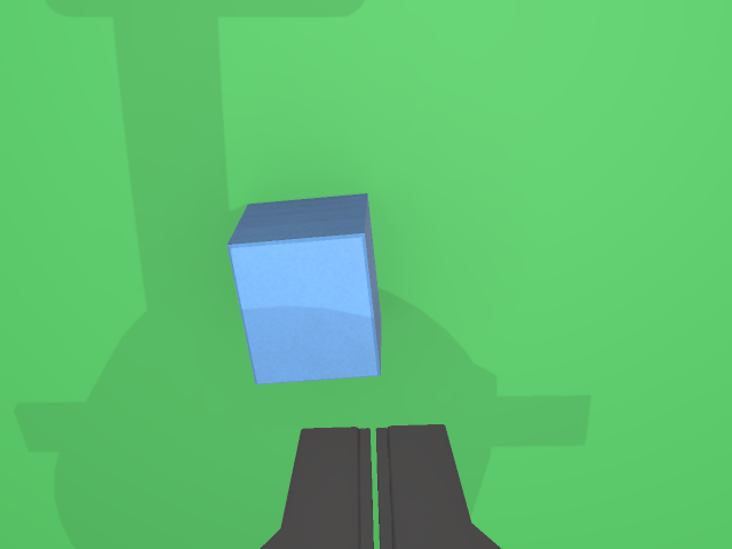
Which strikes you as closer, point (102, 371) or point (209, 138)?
point (209, 138)

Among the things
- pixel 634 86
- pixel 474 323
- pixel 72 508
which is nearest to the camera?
pixel 634 86

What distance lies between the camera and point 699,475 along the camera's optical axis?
0.616 ft

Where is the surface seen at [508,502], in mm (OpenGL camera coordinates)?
(39, -62, -194)

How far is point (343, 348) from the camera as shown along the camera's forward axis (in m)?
0.146

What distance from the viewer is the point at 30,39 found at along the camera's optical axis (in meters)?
0.144

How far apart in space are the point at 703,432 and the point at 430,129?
4.19 inches

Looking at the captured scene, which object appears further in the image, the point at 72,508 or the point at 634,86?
the point at 72,508

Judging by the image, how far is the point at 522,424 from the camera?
0.182 meters

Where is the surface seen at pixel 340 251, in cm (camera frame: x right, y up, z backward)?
(-0.5, 0.4, -13.6)

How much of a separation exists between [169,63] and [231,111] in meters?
0.015

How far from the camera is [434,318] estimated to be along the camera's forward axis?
6.68 inches

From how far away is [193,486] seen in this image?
7.65 inches

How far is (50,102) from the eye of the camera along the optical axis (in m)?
0.150

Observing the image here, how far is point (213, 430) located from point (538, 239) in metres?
0.096

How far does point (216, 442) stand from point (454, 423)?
0.062m

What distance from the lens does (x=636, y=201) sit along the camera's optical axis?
15.6 centimetres

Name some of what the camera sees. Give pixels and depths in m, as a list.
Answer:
- block (308,288): 0.140 m
